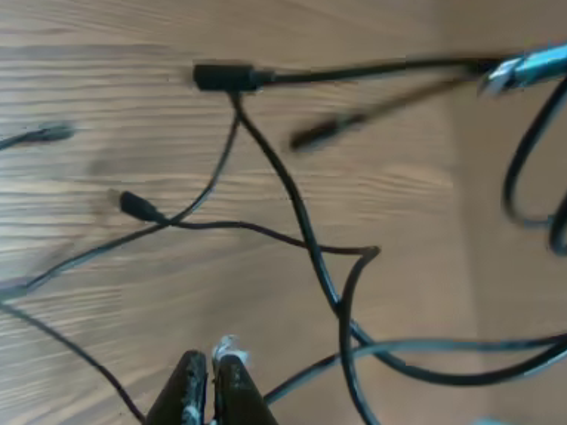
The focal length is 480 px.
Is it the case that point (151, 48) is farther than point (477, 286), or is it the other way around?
point (477, 286)

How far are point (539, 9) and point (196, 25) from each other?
582 mm

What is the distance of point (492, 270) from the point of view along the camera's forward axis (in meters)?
0.863

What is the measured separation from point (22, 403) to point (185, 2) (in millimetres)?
378

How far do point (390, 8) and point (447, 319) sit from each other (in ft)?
1.615

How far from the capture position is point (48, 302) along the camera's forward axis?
0.334 meters

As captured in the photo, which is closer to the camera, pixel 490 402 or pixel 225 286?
pixel 225 286

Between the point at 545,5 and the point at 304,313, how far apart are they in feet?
2.002

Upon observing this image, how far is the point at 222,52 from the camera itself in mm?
488

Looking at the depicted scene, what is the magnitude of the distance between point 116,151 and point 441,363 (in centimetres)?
60.8

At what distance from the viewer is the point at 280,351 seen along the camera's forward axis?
511mm

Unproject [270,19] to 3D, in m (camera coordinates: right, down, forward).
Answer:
(-0.016, -0.220, 0.549)

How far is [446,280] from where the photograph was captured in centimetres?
80.8

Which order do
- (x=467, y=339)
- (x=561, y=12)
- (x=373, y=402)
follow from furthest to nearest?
1. (x=467, y=339)
2. (x=561, y=12)
3. (x=373, y=402)

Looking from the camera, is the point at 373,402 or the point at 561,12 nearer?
the point at 373,402

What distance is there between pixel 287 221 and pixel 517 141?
1.561ft

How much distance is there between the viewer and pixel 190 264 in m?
0.434

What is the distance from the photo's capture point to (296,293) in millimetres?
538

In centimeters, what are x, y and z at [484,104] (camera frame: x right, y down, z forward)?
(33.0, -18.0, 84.5)

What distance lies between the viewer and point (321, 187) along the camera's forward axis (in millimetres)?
590

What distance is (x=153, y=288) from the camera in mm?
402

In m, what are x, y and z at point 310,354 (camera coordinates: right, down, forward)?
(0.028, 0.158, 0.545)

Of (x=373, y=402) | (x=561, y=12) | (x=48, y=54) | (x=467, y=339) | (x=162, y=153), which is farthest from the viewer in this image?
(x=467, y=339)
